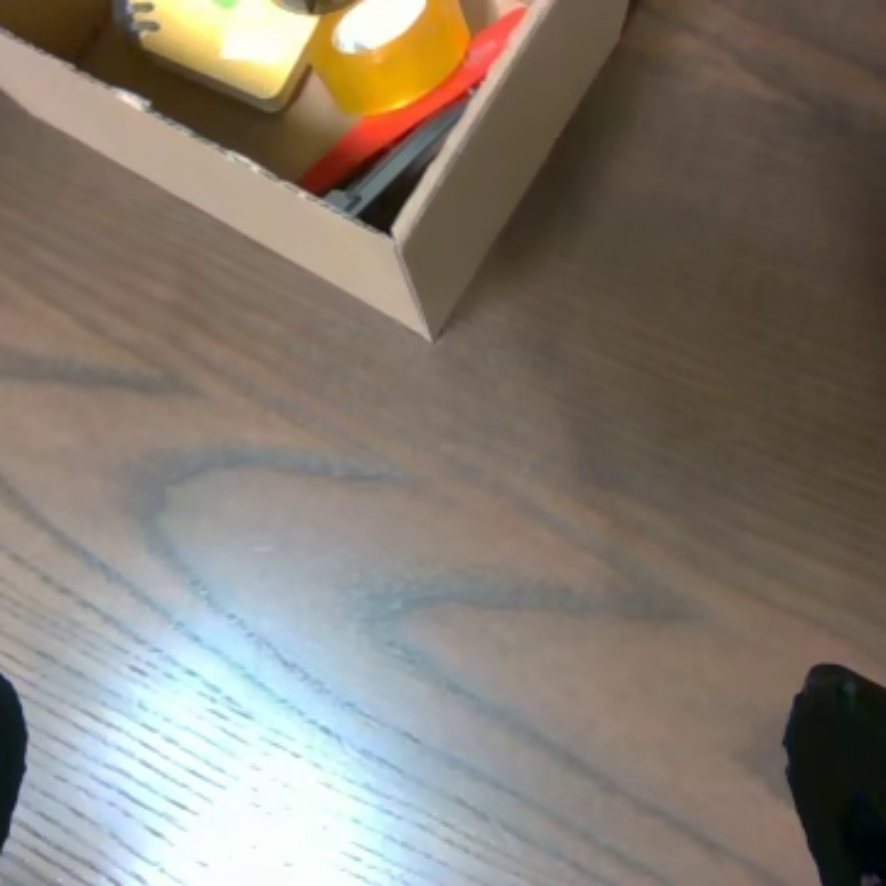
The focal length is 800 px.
(1) Compute the distance from the fingertips to the yellow tape roll. Report lengths in centimetres.
Solution: Approx. 23.0 cm
(2) Given the gripper's current pointing direction, how far ahead of the fingertips is the box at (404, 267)? Report lengths in centimetres.
Solution: Approx. 13.2 cm
(3) Q: in the tool frame, how should the end effector translate to align with the box? Report lengths in centimetres.
Solution: Right 0.2 cm / up 2.6 cm
